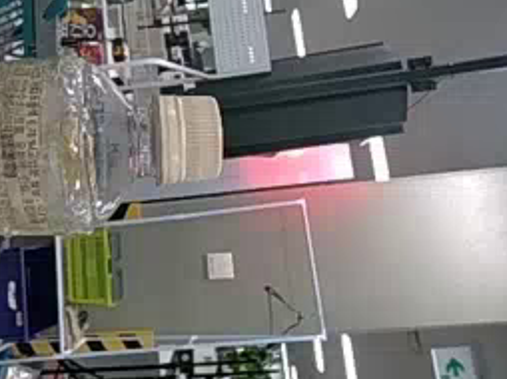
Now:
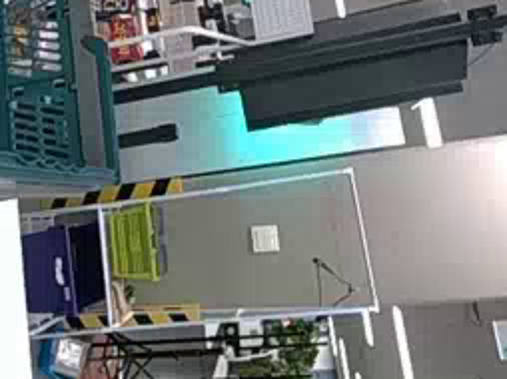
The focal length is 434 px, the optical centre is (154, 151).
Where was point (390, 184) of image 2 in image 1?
[339, 216]
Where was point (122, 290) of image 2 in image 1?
[76, 316]
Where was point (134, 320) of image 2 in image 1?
[87, 346]
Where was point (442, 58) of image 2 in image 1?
[385, 101]
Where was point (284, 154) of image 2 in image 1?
[241, 183]
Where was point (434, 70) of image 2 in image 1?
[378, 112]
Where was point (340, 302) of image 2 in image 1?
[289, 330]
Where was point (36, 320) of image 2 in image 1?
out of view
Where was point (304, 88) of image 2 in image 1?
[261, 123]
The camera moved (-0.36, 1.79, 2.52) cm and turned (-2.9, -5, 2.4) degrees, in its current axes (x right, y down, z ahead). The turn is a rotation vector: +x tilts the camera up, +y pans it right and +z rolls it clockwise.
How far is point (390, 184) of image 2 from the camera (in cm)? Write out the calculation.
Match in image 1: (339, 216)
Lens distortion: small
With the camera's turn undone = (339, 216) rotated by (2.9, 5, -2.4) degrees = (387, 187)
Shift in x = 387 - 390 = -3 px, too small to triangulate
Depth ≈ 190.1 cm
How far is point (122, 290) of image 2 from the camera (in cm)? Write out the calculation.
Match in image 1: (76, 316)
Lens distortion: small
With the camera's turn undone = (76, 316) rotated by (2.9, 5, -2.4) degrees = (122, 292)
Shift in y = 292 - 290 = 2 px, too small to triangulate
Depth ≈ 200.5 cm
